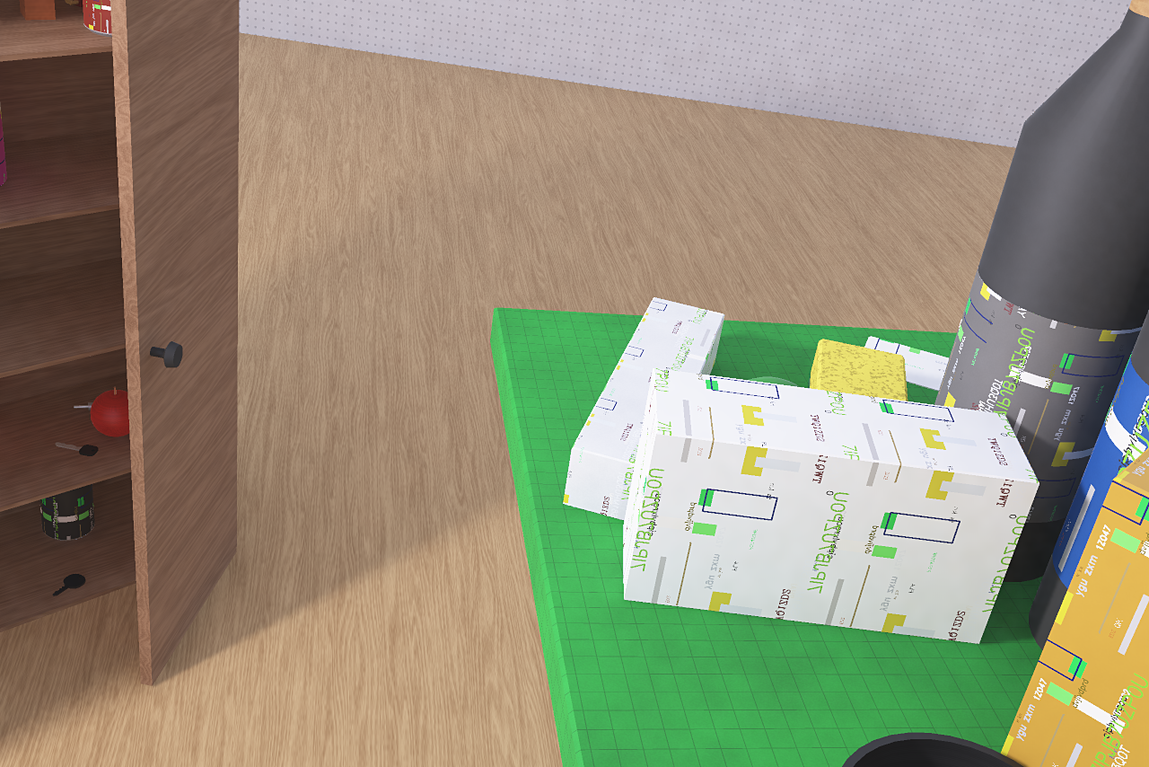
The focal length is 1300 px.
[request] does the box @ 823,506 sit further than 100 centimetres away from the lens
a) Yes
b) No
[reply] b
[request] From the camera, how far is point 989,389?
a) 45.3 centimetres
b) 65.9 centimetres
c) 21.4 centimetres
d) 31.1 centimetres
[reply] b
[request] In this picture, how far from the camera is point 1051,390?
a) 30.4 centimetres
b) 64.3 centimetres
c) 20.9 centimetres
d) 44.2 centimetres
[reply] b
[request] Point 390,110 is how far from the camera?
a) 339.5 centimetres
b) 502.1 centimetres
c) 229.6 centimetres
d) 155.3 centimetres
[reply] a
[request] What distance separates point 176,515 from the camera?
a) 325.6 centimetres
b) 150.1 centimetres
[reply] b
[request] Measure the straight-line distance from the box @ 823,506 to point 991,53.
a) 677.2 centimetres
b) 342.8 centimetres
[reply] b
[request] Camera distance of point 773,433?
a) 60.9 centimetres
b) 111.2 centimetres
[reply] a
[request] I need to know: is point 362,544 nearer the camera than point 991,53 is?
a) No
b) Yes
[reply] b
